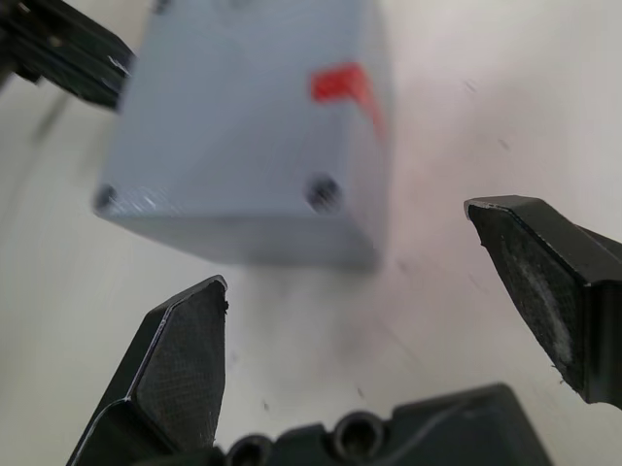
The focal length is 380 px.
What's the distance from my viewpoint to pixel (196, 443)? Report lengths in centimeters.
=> Pixel (196, 443) sits about 7.4 cm away.
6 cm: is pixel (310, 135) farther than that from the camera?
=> Yes
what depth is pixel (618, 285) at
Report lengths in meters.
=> I'd say 0.058 m.
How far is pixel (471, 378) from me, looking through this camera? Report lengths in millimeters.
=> 111 mm, roughly.
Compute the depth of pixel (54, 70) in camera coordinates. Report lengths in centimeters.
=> Approximately 16.1 cm.
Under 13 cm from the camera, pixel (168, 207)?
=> Yes
